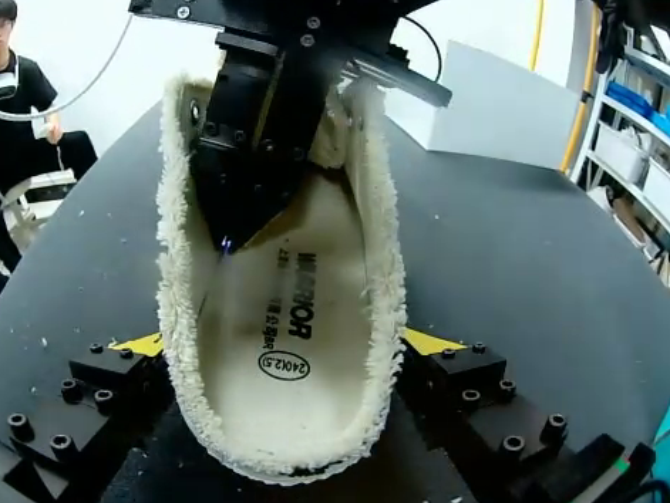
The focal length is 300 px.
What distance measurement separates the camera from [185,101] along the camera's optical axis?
3.74 inches

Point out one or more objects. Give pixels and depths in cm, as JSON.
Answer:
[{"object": "shoe", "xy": [177, 317], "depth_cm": 7.8}, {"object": "insole", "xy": [303, 317], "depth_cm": 11.2}]

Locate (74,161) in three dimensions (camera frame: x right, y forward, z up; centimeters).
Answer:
(-106.9, 85.7, 36.0)

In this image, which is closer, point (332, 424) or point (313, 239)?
point (332, 424)

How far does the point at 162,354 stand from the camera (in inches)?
3.07

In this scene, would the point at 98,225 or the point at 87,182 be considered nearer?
the point at 98,225

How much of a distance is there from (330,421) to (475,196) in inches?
9.97

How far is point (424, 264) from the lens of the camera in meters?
0.183

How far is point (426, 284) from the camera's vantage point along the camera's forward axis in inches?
6.71

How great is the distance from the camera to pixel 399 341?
9.0 cm

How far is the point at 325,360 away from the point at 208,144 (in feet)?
0.302

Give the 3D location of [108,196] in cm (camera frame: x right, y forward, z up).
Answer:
(-18.4, 19.2, 4.2)

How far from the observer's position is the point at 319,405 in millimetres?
85

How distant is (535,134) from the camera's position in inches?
13.82

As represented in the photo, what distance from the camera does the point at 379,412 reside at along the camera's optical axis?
0.255 feet

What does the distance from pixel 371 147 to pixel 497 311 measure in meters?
0.124

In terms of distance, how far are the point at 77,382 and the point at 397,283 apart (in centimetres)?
10.1

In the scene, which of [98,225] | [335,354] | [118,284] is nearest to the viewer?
[335,354]
